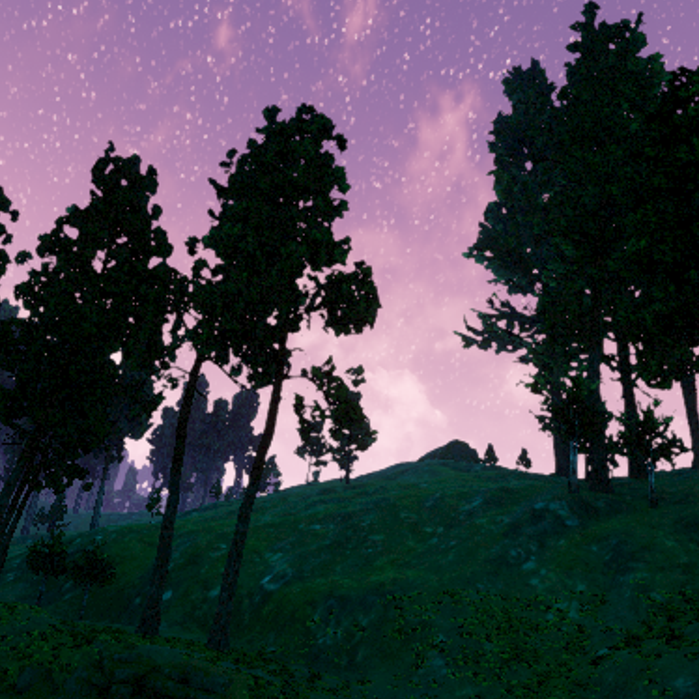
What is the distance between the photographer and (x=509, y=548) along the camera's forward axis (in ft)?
137

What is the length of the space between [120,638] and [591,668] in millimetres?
21081

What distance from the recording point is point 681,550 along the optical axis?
1501 inches

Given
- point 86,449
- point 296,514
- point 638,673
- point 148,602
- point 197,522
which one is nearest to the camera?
point 638,673

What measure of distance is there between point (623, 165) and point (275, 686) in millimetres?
54618

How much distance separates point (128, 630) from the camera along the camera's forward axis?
34.7 meters

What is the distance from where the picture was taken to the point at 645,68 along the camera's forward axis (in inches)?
2317

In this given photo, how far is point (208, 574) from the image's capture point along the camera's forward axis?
44463mm

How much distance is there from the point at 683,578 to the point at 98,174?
144ft

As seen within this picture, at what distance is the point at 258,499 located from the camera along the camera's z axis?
2890 inches

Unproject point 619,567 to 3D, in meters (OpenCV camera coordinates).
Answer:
(14.82, 12.06, 37.25)

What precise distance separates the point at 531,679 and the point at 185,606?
23162mm

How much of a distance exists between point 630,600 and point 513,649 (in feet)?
23.6

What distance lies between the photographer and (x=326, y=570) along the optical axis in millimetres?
43017

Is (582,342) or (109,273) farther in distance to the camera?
(582,342)

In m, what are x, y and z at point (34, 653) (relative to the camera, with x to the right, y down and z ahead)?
(-14.44, 13.69, 26.76)

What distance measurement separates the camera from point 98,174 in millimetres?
41248

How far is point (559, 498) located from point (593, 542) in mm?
6318

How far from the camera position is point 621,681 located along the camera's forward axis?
27607 mm

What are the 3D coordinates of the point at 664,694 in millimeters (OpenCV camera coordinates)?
(11386, 12649, 25148)

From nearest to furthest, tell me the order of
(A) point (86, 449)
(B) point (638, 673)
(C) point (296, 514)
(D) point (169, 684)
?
(D) point (169, 684) → (B) point (638, 673) → (A) point (86, 449) → (C) point (296, 514)

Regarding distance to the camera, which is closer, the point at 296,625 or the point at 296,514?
the point at 296,625

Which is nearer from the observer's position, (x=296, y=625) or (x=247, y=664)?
(x=247, y=664)
